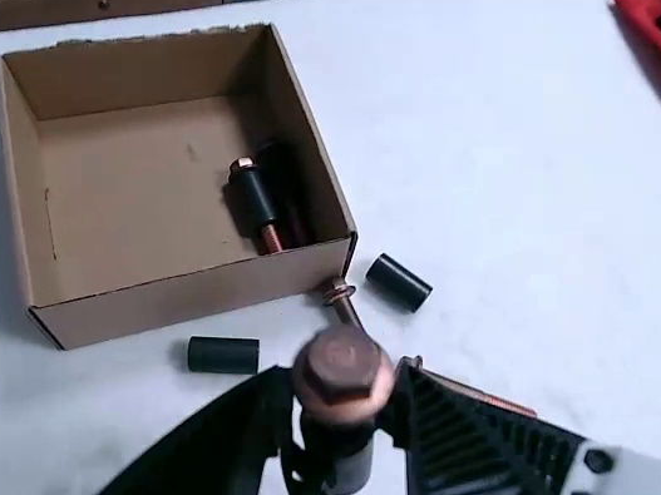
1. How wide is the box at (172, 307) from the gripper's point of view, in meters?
Around 0.152m, I'd say.
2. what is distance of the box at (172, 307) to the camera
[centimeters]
Roughly 28.1cm from the viewpoint.
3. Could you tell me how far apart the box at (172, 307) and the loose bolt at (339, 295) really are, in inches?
It's about 3.4in.
